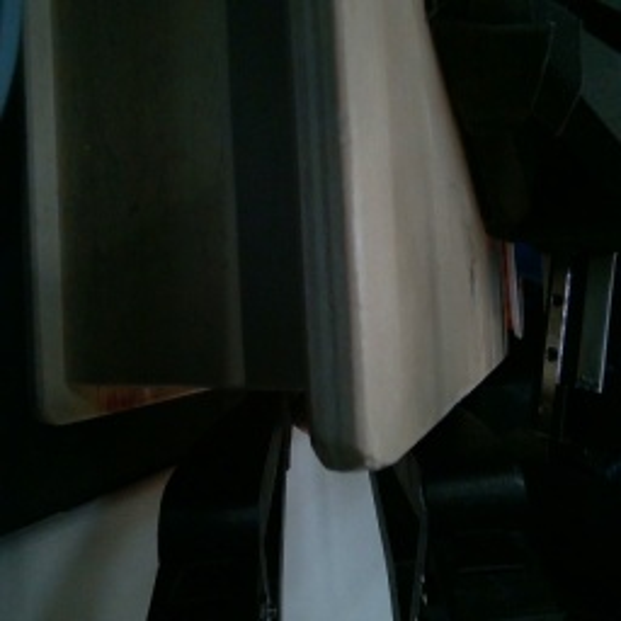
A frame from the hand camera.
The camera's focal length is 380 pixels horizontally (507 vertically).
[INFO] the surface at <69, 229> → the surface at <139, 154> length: 30 mm
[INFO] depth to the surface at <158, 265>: 78 mm
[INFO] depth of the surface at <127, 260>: 83 mm
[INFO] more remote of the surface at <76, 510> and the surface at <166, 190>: The surface at <76, 510>
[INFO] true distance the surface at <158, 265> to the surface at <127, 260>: 11 mm
